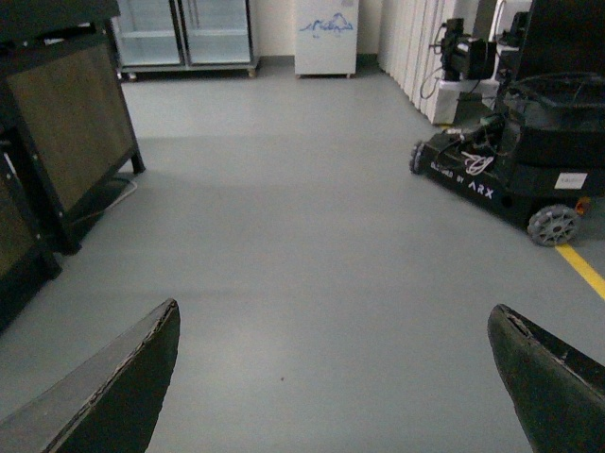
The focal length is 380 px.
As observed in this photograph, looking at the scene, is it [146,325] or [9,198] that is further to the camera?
[9,198]

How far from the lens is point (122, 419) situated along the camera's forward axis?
0.074 m

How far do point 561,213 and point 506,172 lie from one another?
20.9 centimetres

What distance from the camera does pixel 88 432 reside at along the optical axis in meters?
0.065

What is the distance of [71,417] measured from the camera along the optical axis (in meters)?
0.061

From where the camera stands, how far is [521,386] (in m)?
0.087

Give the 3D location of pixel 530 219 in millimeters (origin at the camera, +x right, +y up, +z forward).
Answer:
(736, 37, 1206)

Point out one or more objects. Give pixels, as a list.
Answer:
- dark wooden cabinet [67,133]

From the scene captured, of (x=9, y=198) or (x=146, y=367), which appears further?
(x=9, y=198)

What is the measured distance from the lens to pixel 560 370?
0.075 metres

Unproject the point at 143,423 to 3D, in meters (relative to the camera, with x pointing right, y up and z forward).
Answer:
(-0.035, -0.042, 0.082)

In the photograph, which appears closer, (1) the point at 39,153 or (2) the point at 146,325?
(2) the point at 146,325

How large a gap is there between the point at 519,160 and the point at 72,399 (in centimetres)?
125.9

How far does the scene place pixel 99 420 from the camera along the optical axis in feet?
0.220

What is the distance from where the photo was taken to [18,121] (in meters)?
1.010

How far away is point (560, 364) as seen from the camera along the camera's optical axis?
7.5cm

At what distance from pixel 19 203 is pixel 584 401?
4.183 feet
